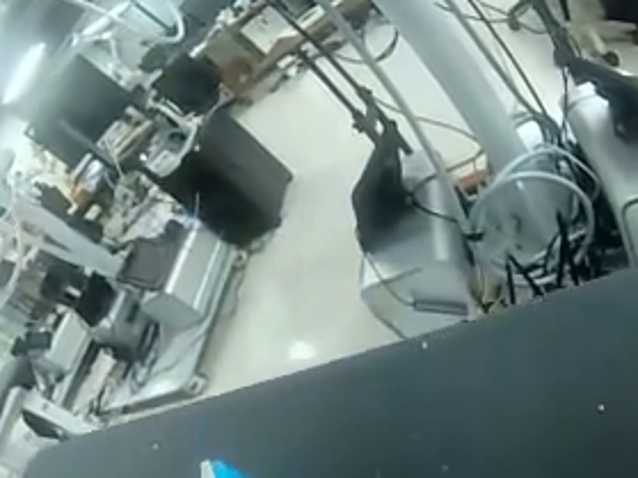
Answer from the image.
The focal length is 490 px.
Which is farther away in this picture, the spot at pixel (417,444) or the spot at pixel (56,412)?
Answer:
The spot at pixel (56,412)
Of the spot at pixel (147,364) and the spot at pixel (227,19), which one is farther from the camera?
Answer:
The spot at pixel (227,19)
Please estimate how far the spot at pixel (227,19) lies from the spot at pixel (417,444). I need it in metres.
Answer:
4.06 meters
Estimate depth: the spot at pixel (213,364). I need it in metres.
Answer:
1.78 meters
